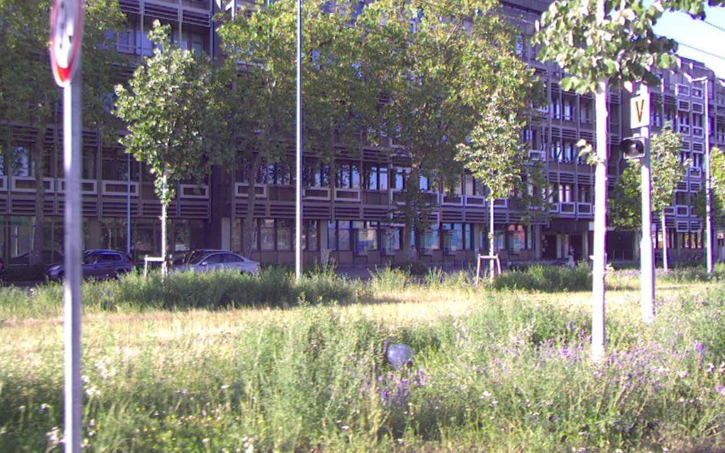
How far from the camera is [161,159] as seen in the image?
14181 millimetres

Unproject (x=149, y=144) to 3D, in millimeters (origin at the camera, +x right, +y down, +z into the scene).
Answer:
(-4975, -1842, 13968)

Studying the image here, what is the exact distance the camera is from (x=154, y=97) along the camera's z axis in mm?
13860

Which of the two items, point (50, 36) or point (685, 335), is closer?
point (50, 36)

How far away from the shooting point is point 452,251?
51.1 meters

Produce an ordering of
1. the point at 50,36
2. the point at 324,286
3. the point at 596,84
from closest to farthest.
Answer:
the point at 50,36
the point at 596,84
the point at 324,286

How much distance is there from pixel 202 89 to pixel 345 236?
31796 mm

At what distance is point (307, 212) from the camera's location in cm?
4139

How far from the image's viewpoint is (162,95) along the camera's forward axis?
44.2ft

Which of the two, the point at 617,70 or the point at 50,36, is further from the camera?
the point at 617,70

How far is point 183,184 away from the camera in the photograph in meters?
39.9

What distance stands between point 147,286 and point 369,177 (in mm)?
37442

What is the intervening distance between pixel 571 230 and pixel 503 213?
16.1 m

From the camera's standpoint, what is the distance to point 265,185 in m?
39.6

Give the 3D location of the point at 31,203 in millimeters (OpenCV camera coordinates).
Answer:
(-18748, -1262, 33179)

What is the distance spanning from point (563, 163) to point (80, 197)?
46.1 m

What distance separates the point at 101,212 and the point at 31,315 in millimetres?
29764

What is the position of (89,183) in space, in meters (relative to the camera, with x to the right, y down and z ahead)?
(-16.66, -2.54, 36.14)

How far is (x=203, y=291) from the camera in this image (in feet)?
41.1

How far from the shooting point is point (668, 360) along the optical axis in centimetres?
563

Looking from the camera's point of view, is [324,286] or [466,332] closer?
[466,332]

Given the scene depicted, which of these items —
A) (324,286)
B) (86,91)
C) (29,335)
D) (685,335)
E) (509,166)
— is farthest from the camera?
(86,91)

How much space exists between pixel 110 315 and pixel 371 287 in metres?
7.04
